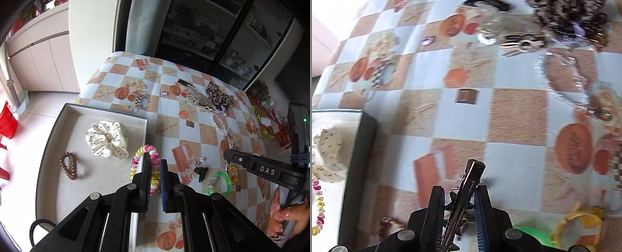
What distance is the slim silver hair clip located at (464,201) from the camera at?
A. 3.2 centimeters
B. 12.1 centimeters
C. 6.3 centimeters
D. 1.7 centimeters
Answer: B. 12.1 centimeters
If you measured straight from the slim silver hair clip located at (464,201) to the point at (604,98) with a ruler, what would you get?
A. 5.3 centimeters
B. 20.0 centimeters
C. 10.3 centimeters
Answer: B. 20.0 centimeters
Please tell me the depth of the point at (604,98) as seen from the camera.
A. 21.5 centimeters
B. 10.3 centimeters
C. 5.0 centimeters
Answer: A. 21.5 centimeters
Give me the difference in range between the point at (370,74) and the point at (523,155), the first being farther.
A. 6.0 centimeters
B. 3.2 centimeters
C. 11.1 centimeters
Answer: C. 11.1 centimeters
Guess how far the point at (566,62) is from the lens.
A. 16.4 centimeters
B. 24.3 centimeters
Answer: B. 24.3 centimeters
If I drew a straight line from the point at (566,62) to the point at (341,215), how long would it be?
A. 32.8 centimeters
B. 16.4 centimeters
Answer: A. 32.8 centimeters
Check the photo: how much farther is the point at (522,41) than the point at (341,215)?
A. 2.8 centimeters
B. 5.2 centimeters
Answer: B. 5.2 centimeters
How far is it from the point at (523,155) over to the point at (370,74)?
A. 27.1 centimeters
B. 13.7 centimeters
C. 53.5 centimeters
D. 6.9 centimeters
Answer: A. 27.1 centimeters
